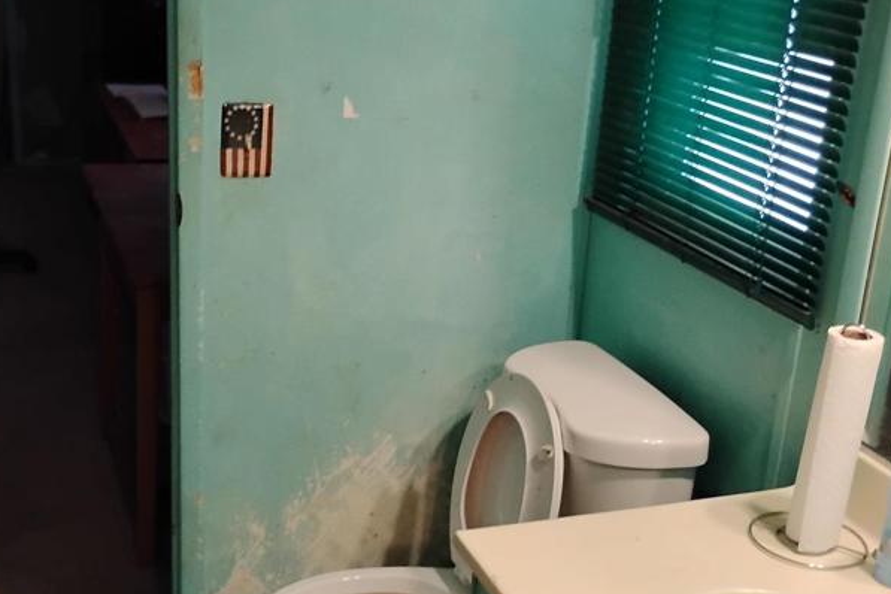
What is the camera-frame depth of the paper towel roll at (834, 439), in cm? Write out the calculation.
Opposite edges: (858, 326), (807, 554)
Real span across the line of sight ≈ 28.9 cm
Span in the image = √((858 − 807)² + (554 − 326)²) = 234 px
Focal length ≈ 1240 px
Depth = focal length × real span ÷ span in the image = 1240 × 28.9 ÷ 234 = 153.1 cm
